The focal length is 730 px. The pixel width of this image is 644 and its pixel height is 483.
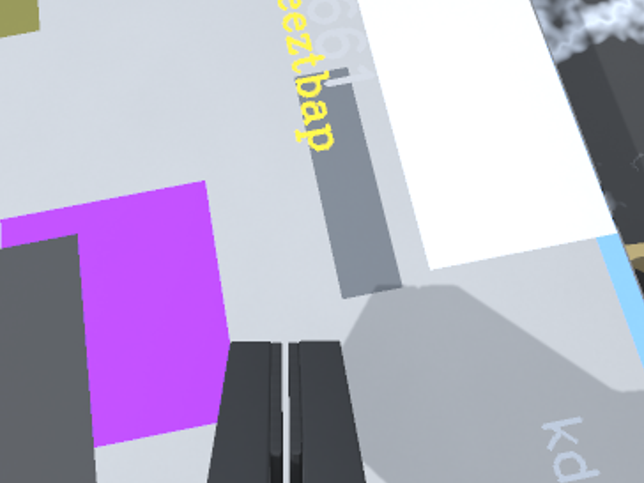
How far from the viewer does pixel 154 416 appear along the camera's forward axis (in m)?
0.128

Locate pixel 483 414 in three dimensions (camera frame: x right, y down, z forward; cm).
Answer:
(2.8, 2.9, 12.8)

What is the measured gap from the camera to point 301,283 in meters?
0.135

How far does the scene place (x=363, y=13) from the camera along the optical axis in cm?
15.4

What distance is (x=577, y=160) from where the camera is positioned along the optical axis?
142 millimetres

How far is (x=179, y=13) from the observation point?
154mm

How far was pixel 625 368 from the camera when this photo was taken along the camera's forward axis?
13.0cm

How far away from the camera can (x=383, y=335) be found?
13.2cm

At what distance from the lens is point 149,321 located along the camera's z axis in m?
0.134

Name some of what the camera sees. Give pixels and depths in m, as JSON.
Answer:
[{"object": "box", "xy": [280, 209], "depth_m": 0.140}]
